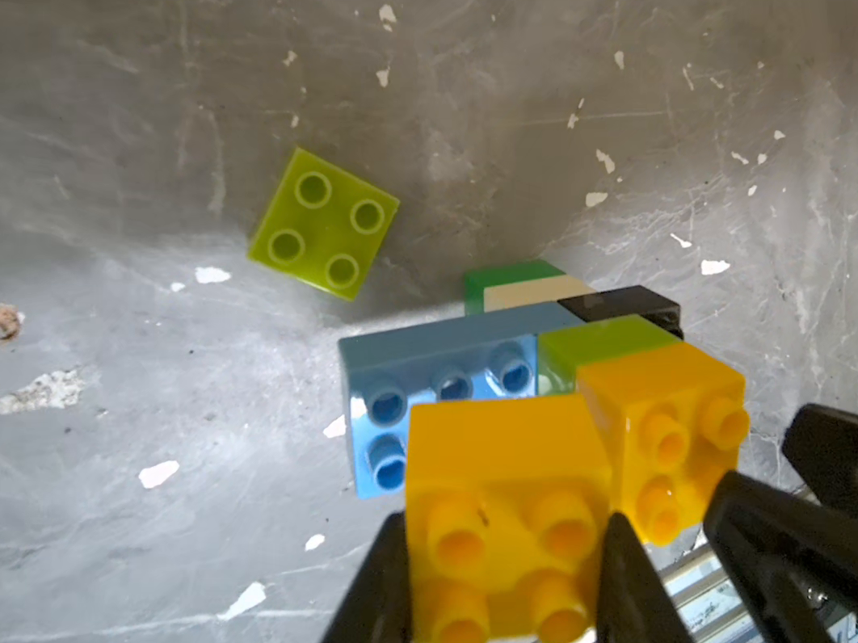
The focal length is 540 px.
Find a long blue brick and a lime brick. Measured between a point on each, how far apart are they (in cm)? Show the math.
Long blue brick: pixel (466, 359), depth: about 13.8 cm
Lime brick: pixel (325, 224), depth: about 15.1 cm
Difference in the image plane: about 5.1 cm
Depth difference = 15.1 - 13.8 = 1.3 cm
Total distance = sqrt(difference in the image plane^2 + depth difference^2) = sqrt(5.1^2 + 1.3^2) = 5.3 cm
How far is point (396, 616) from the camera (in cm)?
7.7
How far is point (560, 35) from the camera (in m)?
0.19
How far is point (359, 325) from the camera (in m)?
0.18
